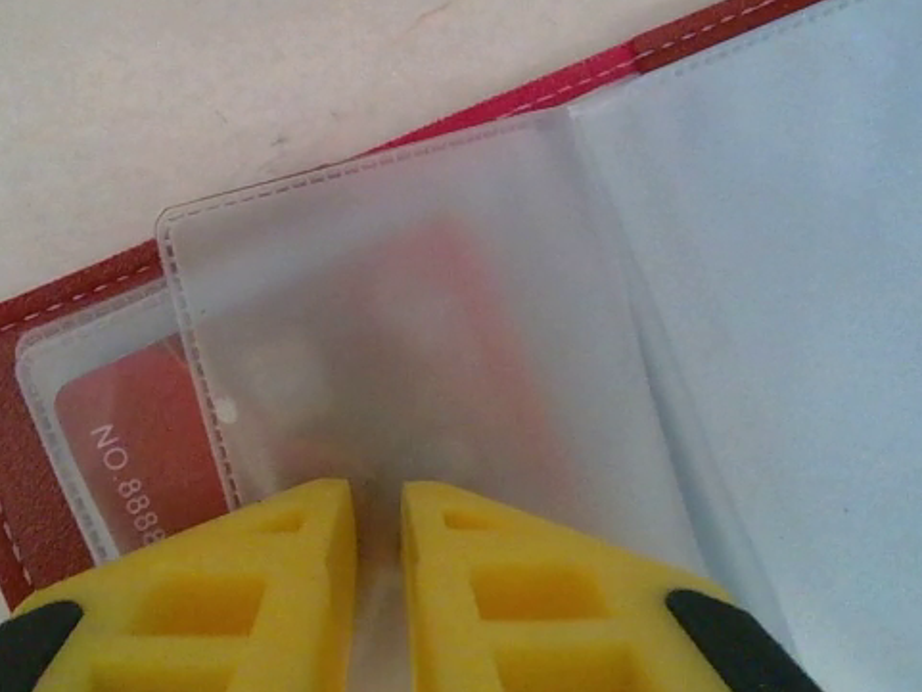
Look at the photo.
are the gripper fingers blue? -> No, they're yellow with black parts.
Would the tool's pointing direction hit within 2.1 centimetres of the red card near (121, 424)? Reply YES or NO. -> NO
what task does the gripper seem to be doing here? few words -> handling the card holder's clear sleeves
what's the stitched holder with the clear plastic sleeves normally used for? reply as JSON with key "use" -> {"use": "storing and protecting cards"}
